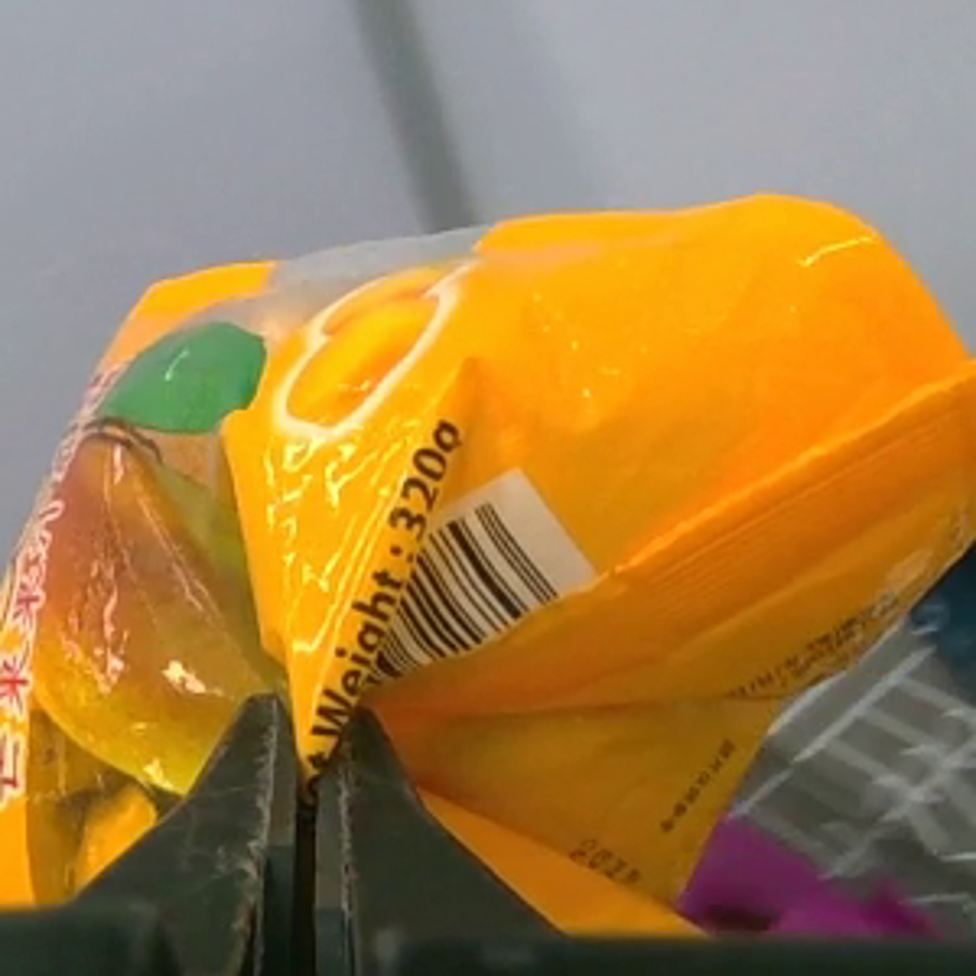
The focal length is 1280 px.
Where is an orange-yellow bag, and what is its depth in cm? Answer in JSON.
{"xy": [557, 492], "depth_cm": 12.8}
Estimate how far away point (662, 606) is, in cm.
13.2
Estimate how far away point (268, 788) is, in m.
0.107
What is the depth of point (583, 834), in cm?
14.4
